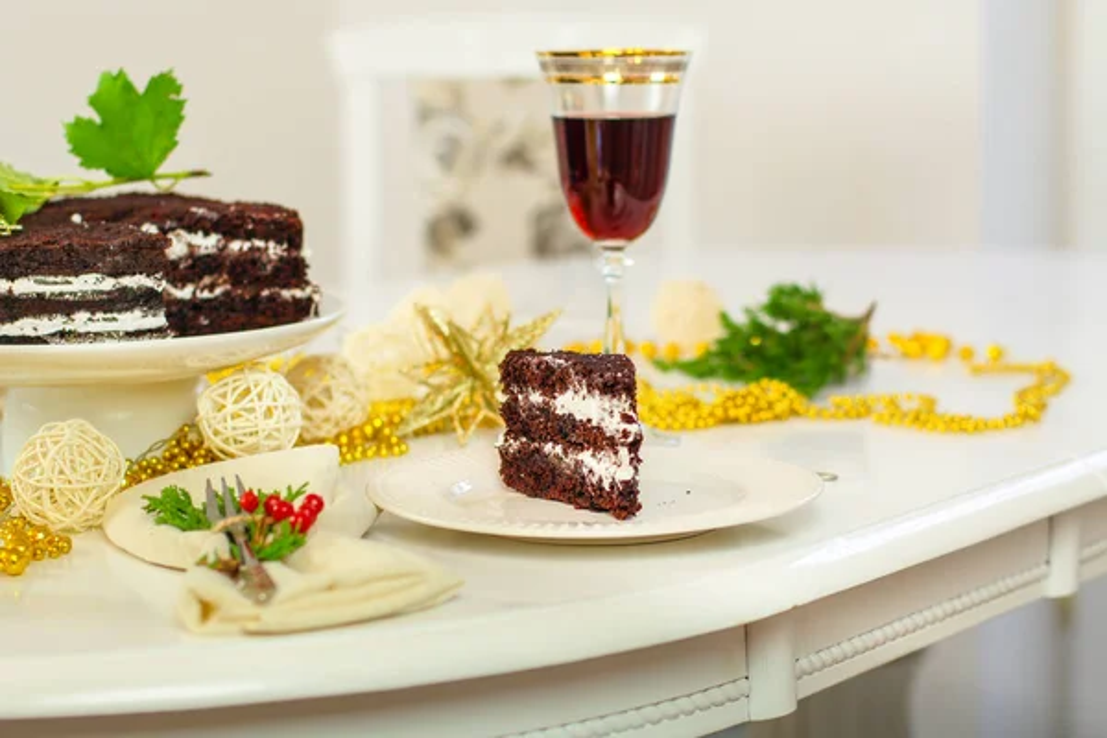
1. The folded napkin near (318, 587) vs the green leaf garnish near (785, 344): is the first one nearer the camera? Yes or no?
Yes
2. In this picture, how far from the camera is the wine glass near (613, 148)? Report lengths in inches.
49.1
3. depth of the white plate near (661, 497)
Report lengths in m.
1.090
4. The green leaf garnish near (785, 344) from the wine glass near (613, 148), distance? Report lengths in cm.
25.0
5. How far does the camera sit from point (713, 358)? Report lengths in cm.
146.8
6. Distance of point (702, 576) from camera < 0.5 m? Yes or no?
No
